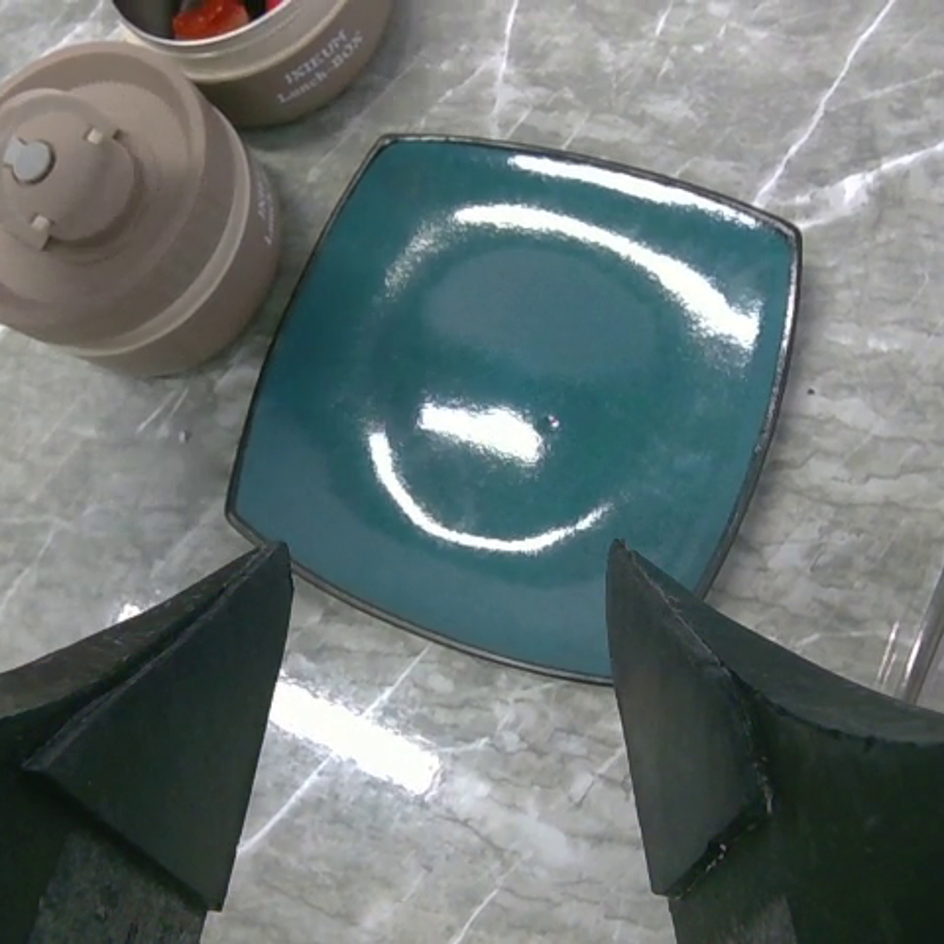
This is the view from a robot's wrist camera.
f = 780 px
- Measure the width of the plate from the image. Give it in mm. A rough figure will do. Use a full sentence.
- Width-wise, the plate comes in at 187 millimeters.
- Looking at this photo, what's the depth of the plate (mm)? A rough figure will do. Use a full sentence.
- From the look of it, the plate is 287 millimeters from the camera.
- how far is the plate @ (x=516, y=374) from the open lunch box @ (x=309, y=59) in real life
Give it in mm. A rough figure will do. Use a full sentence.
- distance from the open lunch box to the plate is roughly 156 millimeters
